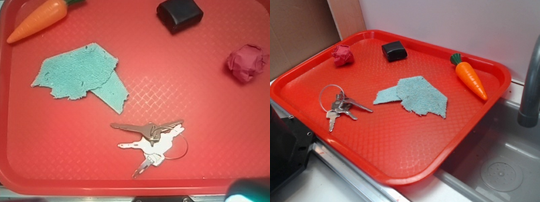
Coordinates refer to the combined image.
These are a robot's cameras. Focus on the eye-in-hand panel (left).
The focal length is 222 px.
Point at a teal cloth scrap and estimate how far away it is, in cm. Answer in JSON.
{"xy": [80, 75], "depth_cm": 28.8}
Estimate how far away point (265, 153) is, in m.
0.297
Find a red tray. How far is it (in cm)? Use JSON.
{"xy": [143, 177], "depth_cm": 28.8}
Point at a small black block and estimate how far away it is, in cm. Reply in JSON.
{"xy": [180, 11], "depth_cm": 28.6}
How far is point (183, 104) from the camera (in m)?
0.297
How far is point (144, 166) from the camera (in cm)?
28.9
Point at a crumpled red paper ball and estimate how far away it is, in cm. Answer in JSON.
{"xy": [247, 63], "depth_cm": 28.3}
